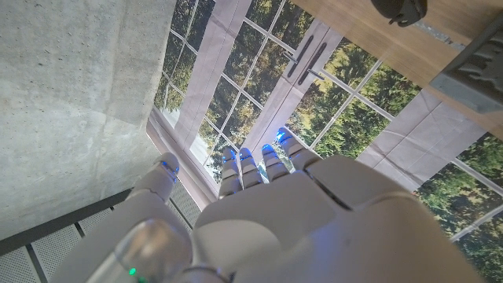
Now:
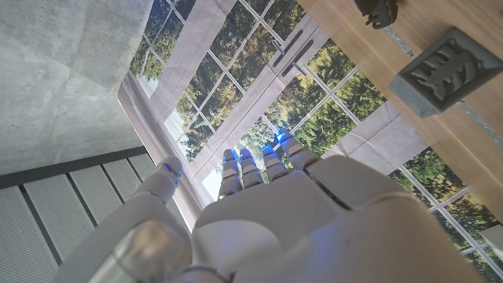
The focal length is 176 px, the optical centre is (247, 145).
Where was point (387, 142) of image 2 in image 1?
[431, 134]
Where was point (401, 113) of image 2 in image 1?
[443, 101]
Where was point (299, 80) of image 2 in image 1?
[318, 85]
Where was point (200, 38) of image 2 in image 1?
[213, 65]
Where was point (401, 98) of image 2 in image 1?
[447, 95]
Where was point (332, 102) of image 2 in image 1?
[358, 101]
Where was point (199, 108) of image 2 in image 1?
[220, 129]
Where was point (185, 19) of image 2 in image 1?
[197, 50]
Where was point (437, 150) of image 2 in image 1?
[499, 135]
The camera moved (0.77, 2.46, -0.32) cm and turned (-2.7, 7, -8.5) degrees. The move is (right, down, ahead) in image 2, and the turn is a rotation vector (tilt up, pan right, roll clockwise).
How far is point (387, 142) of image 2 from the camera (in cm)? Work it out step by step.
Match in image 1: (431, 134)
Lens distortion: small
Corrected for the turn = (431, 134) rotated by (2.7, -7, 8.5) degrees = (391, 150)
Disparity in y = 150 - 142 = 8 px, too small to triangulate
Depth ~ 48.1 cm
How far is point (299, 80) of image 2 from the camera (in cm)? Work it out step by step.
Match in image 1: (318, 85)
Lens distortion: small, but non-square pixels can throw off triangulation
Depth ~ 55.4 cm
